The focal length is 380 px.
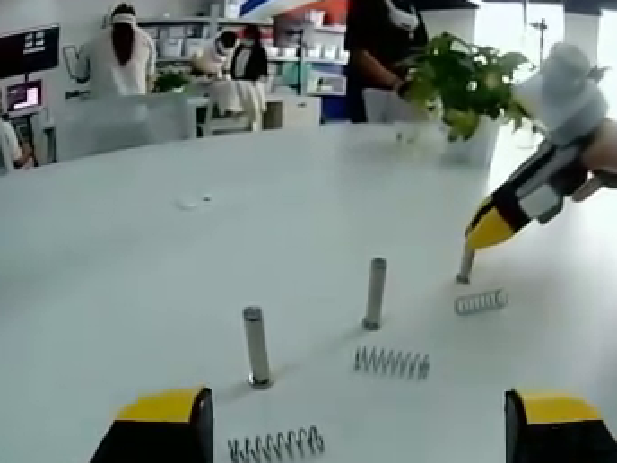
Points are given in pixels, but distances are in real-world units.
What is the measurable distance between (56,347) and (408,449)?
0.276 m

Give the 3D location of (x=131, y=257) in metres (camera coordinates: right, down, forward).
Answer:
(-0.210, 0.031, 0.412)

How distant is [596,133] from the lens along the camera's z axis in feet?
0.788

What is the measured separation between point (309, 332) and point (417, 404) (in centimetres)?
10.7

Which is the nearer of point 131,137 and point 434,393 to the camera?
point 434,393

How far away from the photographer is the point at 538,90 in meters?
0.256

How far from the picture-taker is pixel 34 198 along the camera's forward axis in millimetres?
620

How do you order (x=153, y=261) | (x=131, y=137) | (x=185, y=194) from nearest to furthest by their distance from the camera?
(x=153, y=261) → (x=185, y=194) → (x=131, y=137)

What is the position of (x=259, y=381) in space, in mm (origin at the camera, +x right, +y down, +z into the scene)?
(-34, 101, 239)

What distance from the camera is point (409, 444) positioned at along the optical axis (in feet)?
0.631

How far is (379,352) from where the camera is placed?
27.4 cm

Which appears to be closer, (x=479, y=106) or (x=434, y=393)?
(x=434, y=393)

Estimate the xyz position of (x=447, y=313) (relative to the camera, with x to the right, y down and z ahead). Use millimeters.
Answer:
(125, 74, 319)

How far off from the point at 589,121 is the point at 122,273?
0.471 metres

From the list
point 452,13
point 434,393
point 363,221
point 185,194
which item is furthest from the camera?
point 452,13

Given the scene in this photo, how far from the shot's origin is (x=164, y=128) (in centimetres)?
113.5

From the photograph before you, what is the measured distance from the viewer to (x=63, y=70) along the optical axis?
286.2 cm

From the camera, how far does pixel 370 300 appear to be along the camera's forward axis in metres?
0.291

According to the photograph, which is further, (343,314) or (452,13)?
(452,13)

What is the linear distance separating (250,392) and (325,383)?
0.052m

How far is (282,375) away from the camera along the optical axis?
0.250 meters

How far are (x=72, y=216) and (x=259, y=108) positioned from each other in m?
2.185

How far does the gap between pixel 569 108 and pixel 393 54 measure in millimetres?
1392
